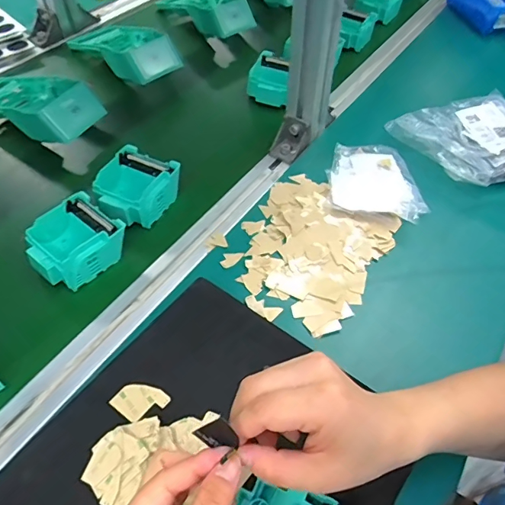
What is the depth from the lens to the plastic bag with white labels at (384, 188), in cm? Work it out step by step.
Edge pixels: (329, 191), (429, 209)
Physical size parallel to the image plane ≈ 12.4 cm
Size in pixels = √((429 - 329)² + (209 - 191)²) = 102 px
Focal length ≈ 440 px
Depth = focal length × physical size / size in pixels = 440 × 12.4 / 102 = 53.5 cm
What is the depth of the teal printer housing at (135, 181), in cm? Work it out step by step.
Edge pixels: (97, 173), (174, 201)
Physical size parallel to the image plane ≈ 9.3 cm
Size in pixels = √((174 - 97)² + (201 - 173)²) = 82 px
Depth = focal length × physical size / size in pixels = 440 × 9.3 / 82 = 49.9 cm
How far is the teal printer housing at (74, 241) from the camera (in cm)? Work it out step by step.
Edge pixels: (42, 277), (120, 220)
Physical size parallel to the image plane ≈ 9.8 cm
Size in pixels = √((120 - 42)² + (277 - 220)²) = 97 px
Depth = focal length × physical size / size in pixels = 440 × 9.8 / 97 = 44.5 cm
